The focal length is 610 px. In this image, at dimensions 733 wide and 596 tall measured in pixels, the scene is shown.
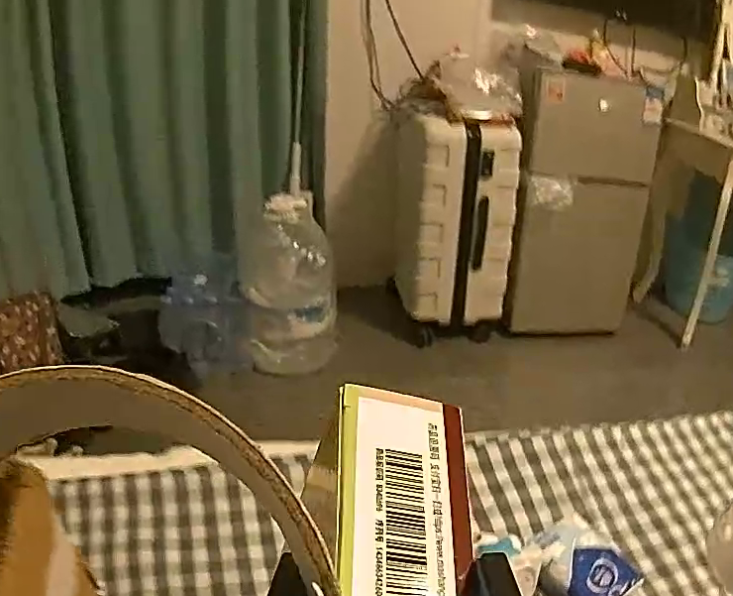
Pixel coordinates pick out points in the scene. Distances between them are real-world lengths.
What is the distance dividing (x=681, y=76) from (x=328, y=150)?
45.80 inches

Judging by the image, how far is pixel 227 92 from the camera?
1756mm

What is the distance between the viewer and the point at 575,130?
4.893 ft

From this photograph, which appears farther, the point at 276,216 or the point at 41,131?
the point at 41,131

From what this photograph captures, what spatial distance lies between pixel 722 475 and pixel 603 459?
10.9 centimetres

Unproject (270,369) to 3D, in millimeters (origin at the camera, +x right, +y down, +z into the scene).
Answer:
(-246, 180, 1553)

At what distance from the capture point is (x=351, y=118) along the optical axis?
5.960 feet

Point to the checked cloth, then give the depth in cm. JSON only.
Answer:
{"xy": [612, 472], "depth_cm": 42.1}

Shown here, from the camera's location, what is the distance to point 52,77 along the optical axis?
1.615 meters

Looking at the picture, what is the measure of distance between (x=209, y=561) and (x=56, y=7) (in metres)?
1.813

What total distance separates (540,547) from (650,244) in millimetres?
1912

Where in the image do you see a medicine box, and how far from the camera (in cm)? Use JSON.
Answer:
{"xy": [404, 560], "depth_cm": 10.4}

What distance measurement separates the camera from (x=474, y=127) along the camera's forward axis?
147.2cm

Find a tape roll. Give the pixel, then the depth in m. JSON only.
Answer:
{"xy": [57, 579], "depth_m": 0.226}

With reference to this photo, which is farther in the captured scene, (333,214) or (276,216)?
(333,214)

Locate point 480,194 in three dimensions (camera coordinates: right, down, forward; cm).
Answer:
(28.7, -26.9, 153.3)

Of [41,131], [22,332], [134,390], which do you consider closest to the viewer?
[134,390]

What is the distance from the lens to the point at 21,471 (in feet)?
0.765

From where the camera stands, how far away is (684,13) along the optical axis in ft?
5.346

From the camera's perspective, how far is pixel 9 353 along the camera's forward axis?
1.373 metres
